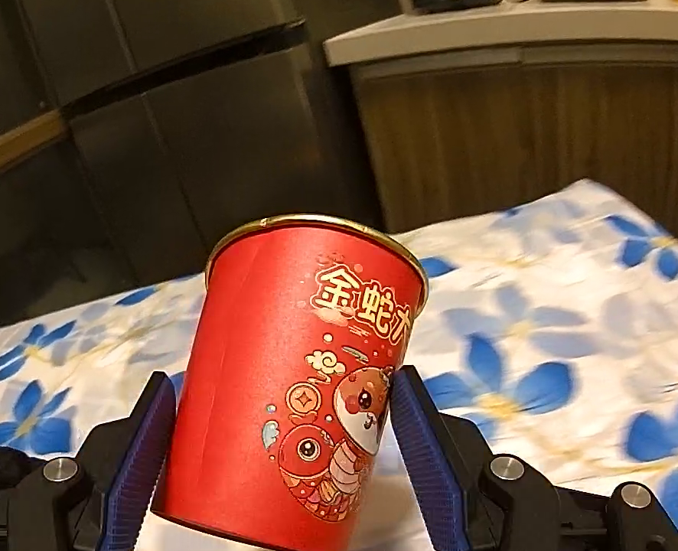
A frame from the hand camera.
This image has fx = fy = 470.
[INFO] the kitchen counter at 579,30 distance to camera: 590 millimetres
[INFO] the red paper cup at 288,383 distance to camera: 99 millimetres
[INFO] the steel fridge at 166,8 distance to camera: 709 millimetres
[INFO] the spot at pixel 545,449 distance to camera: 203 millimetres
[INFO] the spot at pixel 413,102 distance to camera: 801 millimetres
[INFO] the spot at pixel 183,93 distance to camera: 817 millimetres
